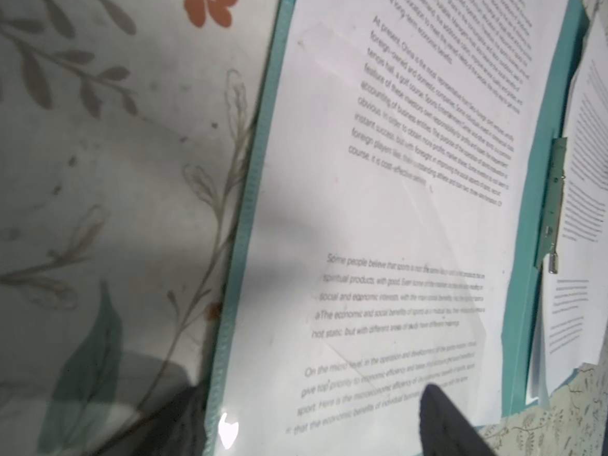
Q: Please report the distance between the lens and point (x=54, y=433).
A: 7.9 centimeters
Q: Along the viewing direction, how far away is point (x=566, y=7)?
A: 24.5 centimeters
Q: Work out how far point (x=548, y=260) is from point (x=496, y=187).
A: 10.5 centimeters
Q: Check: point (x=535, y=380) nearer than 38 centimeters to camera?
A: yes
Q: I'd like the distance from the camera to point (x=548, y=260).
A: 26.3 centimeters
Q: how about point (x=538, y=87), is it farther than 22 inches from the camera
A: no
